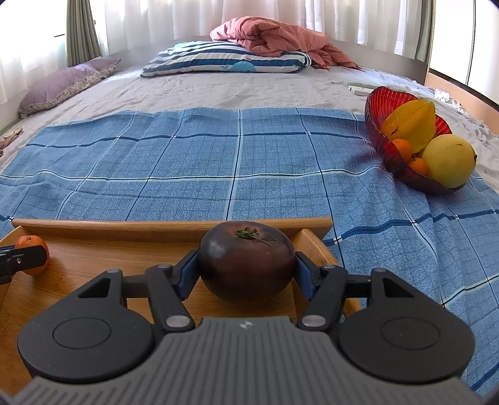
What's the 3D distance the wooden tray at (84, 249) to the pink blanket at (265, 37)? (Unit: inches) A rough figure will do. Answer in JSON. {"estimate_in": 36}
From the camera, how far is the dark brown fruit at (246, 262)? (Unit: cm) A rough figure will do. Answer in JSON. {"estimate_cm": 11}
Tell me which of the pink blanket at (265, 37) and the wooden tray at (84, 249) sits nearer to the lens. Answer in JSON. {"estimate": "wooden tray"}
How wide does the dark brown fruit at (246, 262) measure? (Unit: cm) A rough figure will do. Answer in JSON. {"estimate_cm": 5}
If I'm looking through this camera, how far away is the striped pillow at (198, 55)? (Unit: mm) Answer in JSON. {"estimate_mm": 795}
